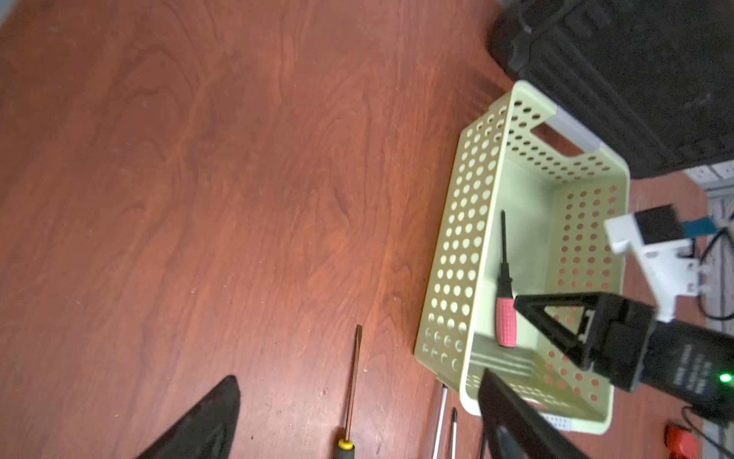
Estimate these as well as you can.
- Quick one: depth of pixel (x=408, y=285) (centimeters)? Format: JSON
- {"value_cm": 28.8}
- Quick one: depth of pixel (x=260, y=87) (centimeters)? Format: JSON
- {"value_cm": 25.1}
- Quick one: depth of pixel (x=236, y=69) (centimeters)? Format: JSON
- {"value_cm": 24.4}
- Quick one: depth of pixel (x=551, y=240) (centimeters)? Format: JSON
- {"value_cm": 38.0}
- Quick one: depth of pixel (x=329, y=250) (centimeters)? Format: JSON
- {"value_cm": 26.0}
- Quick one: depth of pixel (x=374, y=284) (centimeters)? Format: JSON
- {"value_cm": 27.4}
